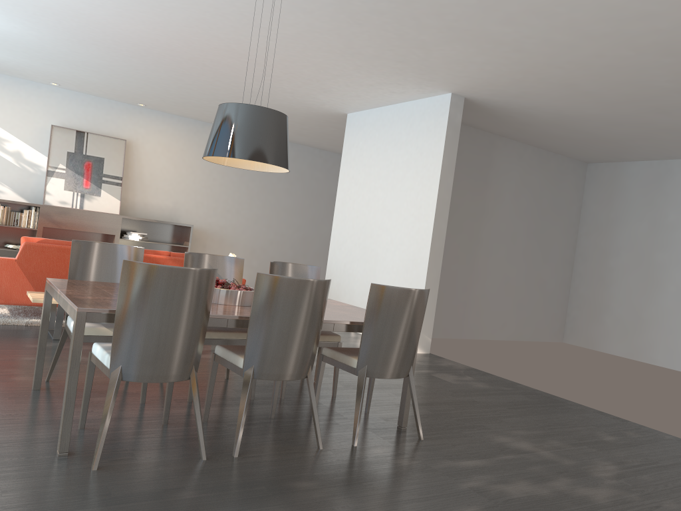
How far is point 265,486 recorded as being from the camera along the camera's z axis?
2.77m

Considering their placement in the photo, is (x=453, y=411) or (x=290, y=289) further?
(x=453, y=411)

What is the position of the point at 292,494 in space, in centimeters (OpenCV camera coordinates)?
(-22, 113, 272)

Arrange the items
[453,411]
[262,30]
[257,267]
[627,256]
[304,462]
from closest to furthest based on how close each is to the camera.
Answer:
[304,462] → [453,411] → [262,30] → [627,256] → [257,267]

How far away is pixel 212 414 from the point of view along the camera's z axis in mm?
3734

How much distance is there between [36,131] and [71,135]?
538mm

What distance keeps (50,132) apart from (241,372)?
8176 mm

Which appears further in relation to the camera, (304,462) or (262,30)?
(262,30)

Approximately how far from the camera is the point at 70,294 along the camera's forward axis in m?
3.18

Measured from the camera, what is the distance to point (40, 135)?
32.2ft

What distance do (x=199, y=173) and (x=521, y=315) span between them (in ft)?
21.1

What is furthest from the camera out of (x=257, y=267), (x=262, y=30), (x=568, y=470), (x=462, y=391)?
(x=257, y=267)

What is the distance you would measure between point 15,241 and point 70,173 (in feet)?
4.60

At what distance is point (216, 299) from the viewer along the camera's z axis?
361cm

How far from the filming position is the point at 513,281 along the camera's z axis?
9.47 meters

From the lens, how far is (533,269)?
971 centimetres

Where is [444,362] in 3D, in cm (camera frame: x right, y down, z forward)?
(118, 128, 669)

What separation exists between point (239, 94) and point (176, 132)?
2.86 metres

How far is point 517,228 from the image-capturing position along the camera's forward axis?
9.41m

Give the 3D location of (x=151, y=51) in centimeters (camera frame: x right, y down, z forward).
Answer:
(-224, -236, 702)

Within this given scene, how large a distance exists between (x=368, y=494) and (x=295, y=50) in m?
4.79

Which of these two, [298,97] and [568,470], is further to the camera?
[298,97]

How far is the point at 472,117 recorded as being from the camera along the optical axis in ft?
26.6
